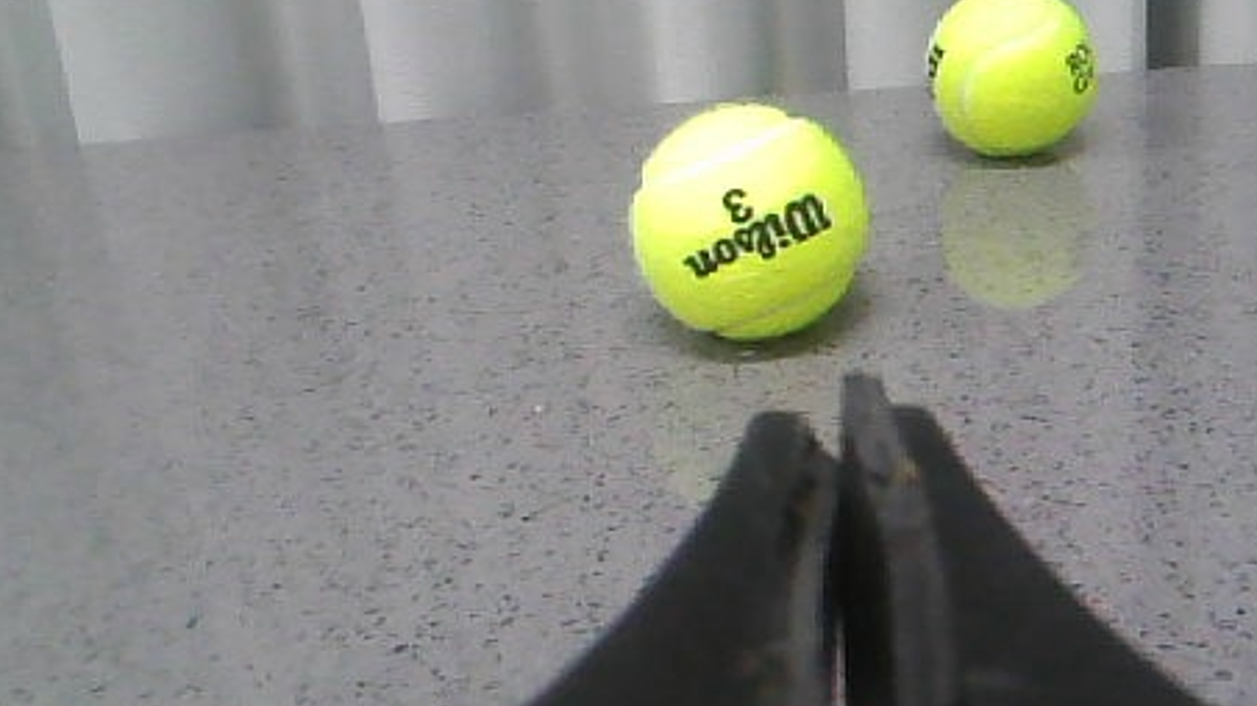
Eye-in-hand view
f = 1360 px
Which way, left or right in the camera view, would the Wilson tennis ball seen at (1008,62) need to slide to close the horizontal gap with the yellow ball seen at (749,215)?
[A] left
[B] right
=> A
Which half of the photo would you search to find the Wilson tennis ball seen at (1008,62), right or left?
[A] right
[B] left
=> A
